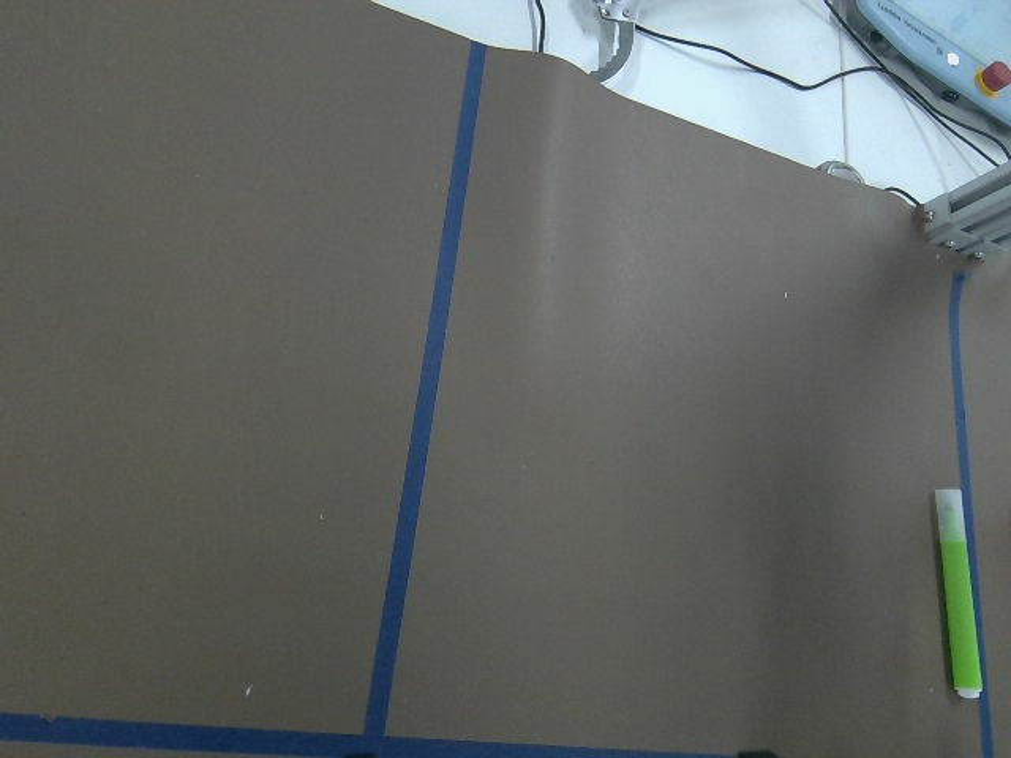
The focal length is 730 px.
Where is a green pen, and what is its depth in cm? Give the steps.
Position in the image: (967, 678)
Endpoints: (947, 490), (969, 698)
Span in the image = √((969 − 947)² + (698 − 490)²) = 209 px
True span ≈ 13.4 cm
Distance from the camera = focal length × true span ÷ span in the image = 730 × 13.4 ÷ 209 = 46.8 cm
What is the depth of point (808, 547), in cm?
45.9
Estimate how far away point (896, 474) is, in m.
0.501
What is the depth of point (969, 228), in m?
0.547
